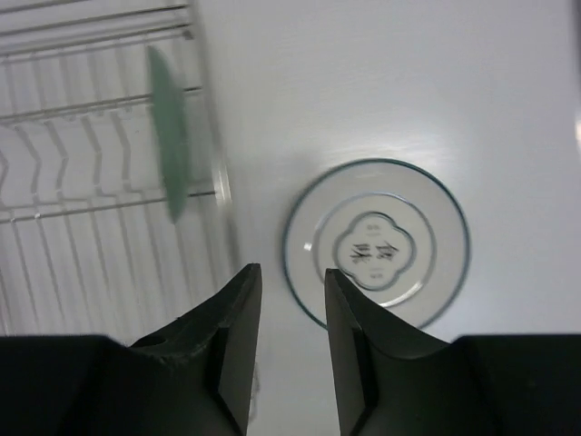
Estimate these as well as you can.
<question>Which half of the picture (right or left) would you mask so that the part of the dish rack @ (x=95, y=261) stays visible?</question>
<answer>right</answer>
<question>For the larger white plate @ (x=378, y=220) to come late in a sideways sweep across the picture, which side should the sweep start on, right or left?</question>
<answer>left</answer>
